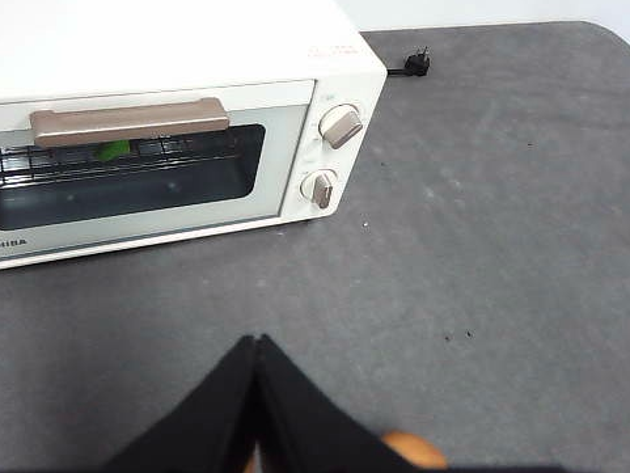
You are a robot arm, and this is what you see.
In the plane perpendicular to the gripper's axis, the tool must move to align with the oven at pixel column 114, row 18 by 11.1 centimetres left and 6.6 centimetres up.
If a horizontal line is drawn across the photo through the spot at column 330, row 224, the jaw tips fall below it.
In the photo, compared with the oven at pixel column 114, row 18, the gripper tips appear lower.
